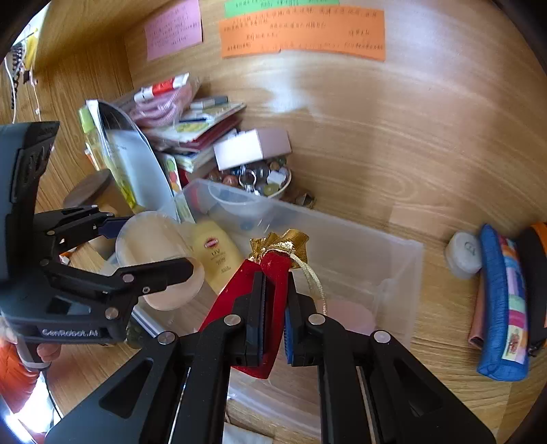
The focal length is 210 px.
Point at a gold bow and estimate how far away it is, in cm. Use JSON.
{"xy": [293, 241], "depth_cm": 12.3}
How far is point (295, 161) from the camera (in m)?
0.288
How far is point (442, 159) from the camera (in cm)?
17.7
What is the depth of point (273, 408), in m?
0.133
